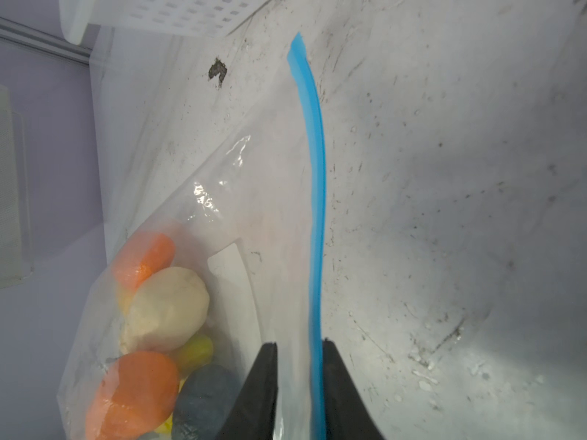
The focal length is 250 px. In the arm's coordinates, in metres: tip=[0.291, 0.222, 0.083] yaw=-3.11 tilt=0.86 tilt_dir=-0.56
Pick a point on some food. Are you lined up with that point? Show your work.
Food: pixel (166, 316)
Where the gripper would land, going straight down: (371, 303)
Error right in the picture: about -0.159 m
Error up in the picture: about -0.036 m
Picture right, in the arm's axes = (cos(yaw), sin(yaw)) = (cos(-3.11), sin(-3.11)) = (-1.000, -0.032)
Picture up, in the arm's axes = (-sin(yaw), cos(yaw)) = (0.032, -1.000)
Move = error right * picture right + error up * picture up = -0.159 * (-1.000, -0.032) + (-0.036) * (0.032, -1.000) = (0.158, 0.041) m
Goal = tip + move = (0.291, 0.222) + (0.158, 0.041) = (0.449, 0.263) m
Length of the move = sqrt(0.158^2 + 0.041^2) = 0.163 m
Lined up (within 0.02 m)? 0.163 >= 0.02, so no
